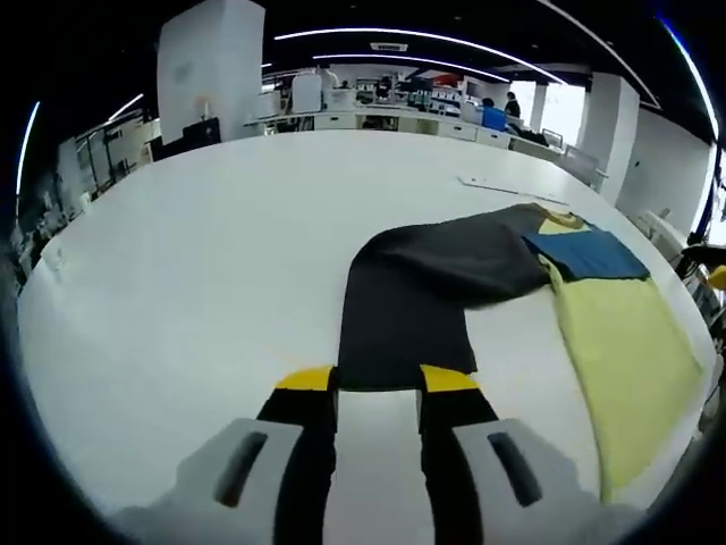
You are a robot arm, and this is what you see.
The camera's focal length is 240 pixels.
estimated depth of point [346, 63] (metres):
4.63
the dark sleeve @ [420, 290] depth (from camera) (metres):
0.19
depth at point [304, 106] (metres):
1.80
